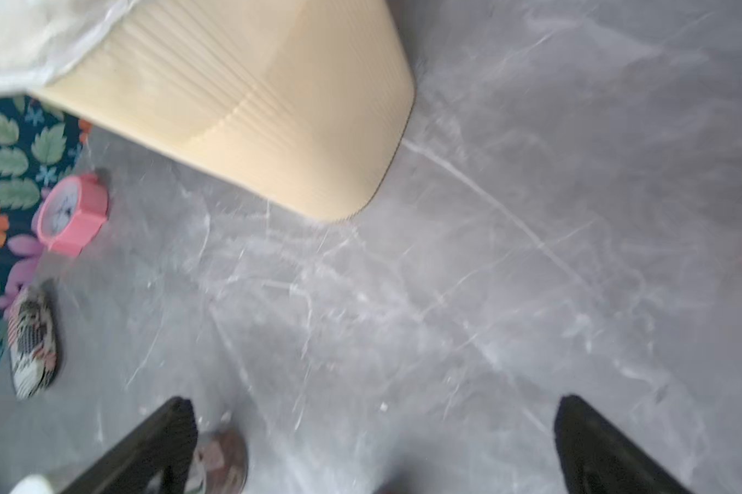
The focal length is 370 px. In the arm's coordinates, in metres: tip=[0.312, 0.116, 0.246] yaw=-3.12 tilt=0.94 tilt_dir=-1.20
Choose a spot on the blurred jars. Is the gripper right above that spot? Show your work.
Blurred jars: at (220, 462)
Spot straight below the gripper: (492, 388)
Error right in the picture ≈ -0.245 m
Error up in the picture ≈ -0.063 m
Picture right, in the arm's axes = (cos(yaw), sin(yaw)) = (cos(-3.12), sin(-3.12)) = (-1.000, -0.022)
Picture up, in the arm's axes = (-sin(yaw), cos(yaw)) = (0.022, -1.000)
Move = error right × picture right + error up × picture up = -0.245 × (-1.000, -0.022) + (-0.063) × (0.022, -1.000) = (0.244, 0.068) m
New position = tip + move = (0.312, 0.116) + (0.244, 0.068) = (0.556, 0.184) m
Distance to move = √(0.244² + 0.068²) = 0.253 m
Lined up (within 0.02 m)? 0.253 ≥ 0.02, so no
